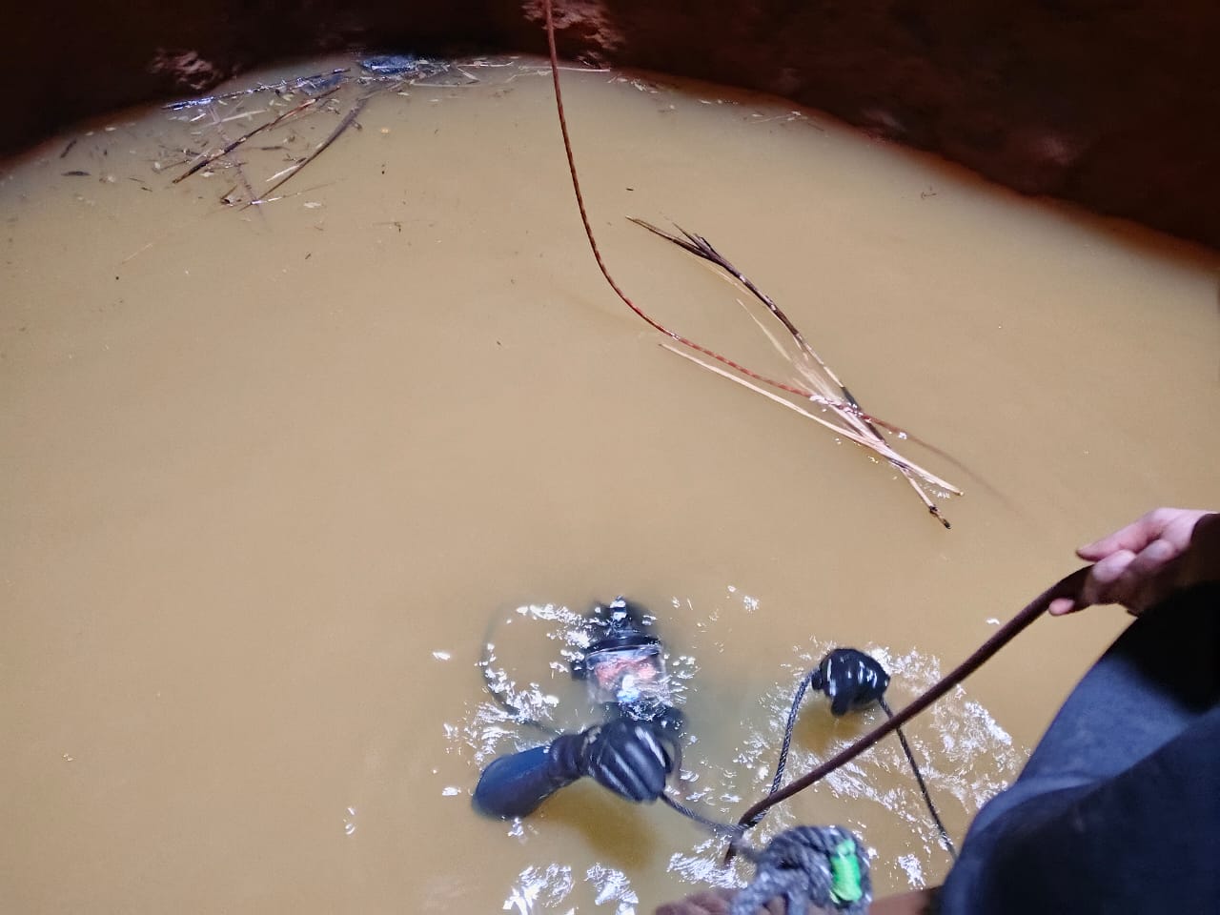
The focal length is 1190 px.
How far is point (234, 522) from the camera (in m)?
3.078
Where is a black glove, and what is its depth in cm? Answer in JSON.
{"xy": [620, 758], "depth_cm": 232.8}
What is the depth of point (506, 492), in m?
3.158
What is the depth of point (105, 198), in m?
3.837
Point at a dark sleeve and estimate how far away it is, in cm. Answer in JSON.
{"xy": [526, 779], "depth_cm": 248.4}
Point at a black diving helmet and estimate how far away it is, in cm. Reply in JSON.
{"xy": [622, 659], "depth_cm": 274.1}
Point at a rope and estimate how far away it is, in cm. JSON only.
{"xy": [926, 698], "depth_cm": 189.7}
